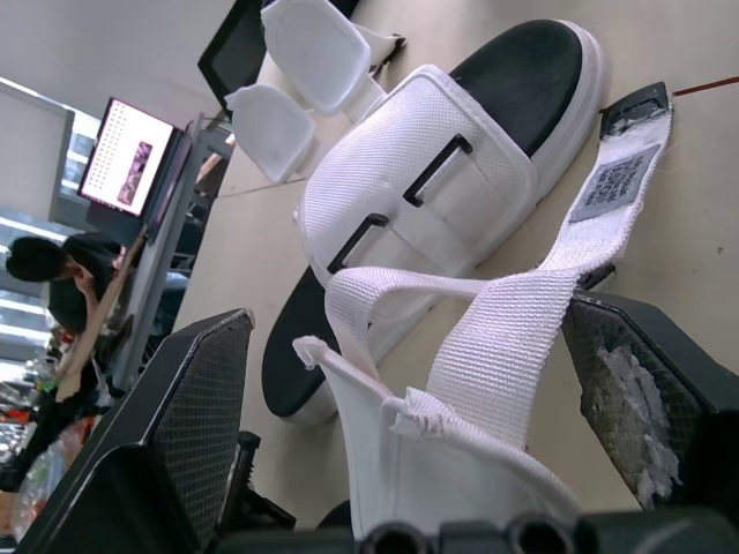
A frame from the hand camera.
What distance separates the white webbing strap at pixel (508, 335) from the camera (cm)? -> 9.9 cm
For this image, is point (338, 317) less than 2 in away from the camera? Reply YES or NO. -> NO
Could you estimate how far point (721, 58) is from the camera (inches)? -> 5.7 in
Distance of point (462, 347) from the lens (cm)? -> 10.6 cm
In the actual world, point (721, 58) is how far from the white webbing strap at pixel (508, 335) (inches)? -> 5.0 in
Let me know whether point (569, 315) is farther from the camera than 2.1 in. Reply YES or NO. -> YES
